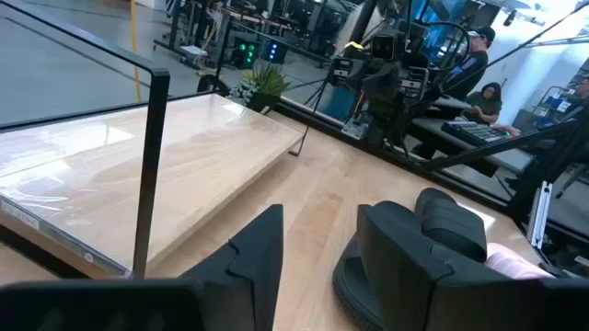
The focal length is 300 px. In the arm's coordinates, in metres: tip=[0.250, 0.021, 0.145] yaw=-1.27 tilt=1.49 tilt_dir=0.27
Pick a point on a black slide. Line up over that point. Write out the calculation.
Black slide: at (452, 221)
Where the gripper would land: below the image
Gap right in the image ≈ 0.257 m
Gap up in the image ≈ 0.257 m
Image right, in the arm's axes = (cos(yaw), sin(yaw)) = (cos(-1.27), sin(-1.27)) = (0.296, -0.955)
Image up, in the arm's axes = (-sin(yaw), cos(yaw)) = (0.955, 0.296)
Move = gap right × image right + gap up × image up = 0.257 × (0.296, -0.955) + 0.257 × (0.955, 0.296) = (0.322, -0.169) m
Goal = tip + move = (0.250, 0.021) + (0.322, -0.169) = (0.572, -0.148) m
Length of the move = √(0.322² + (-0.169)²) = 0.364 m
Lined up to begin with (within 0.02 m)? 0.364 ≥ 0.02, so no
